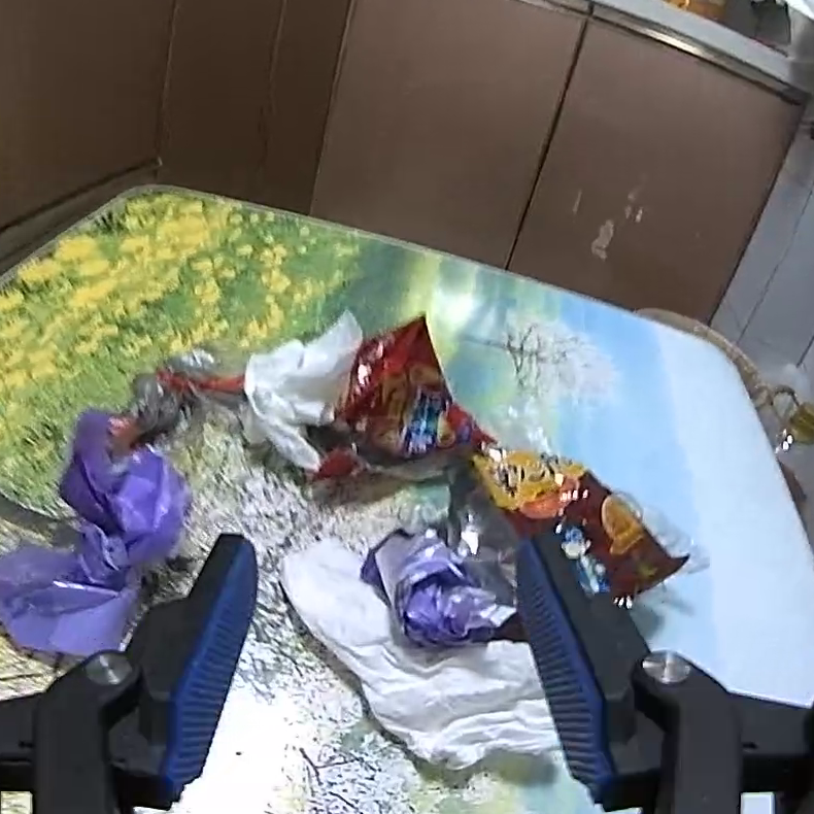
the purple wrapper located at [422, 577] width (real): 3 cm
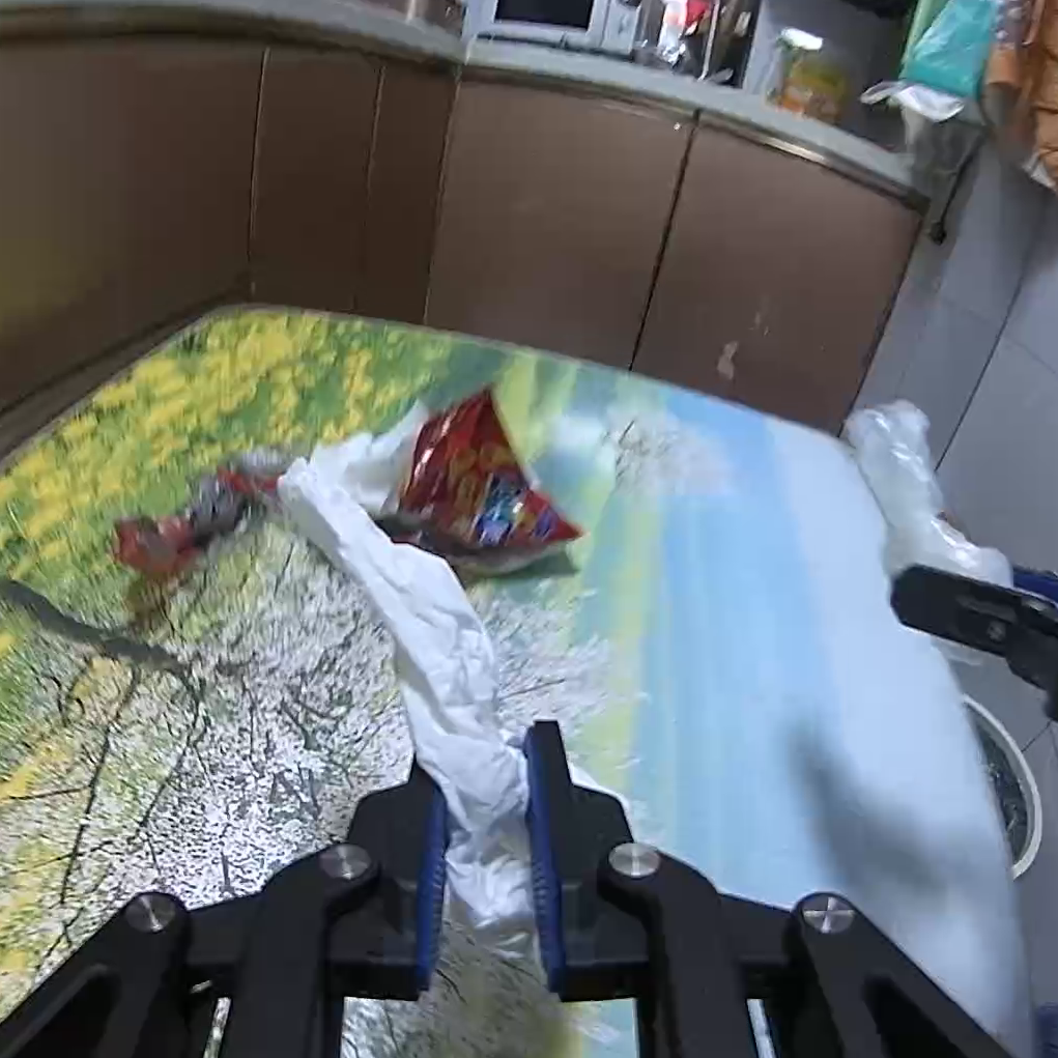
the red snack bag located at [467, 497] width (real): 6 cm
